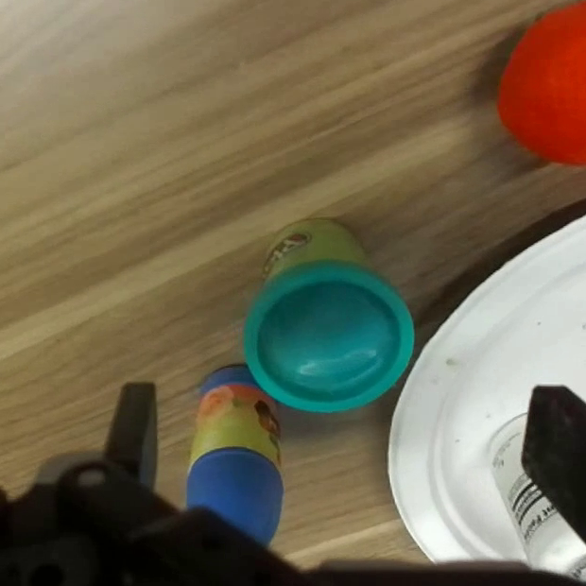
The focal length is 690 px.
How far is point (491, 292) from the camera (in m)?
0.233
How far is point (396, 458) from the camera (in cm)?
27.4
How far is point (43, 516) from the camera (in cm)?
11.2
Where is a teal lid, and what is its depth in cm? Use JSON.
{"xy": [329, 336], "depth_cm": 21.2}
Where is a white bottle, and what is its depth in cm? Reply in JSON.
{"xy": [556, 551], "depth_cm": 23.5}
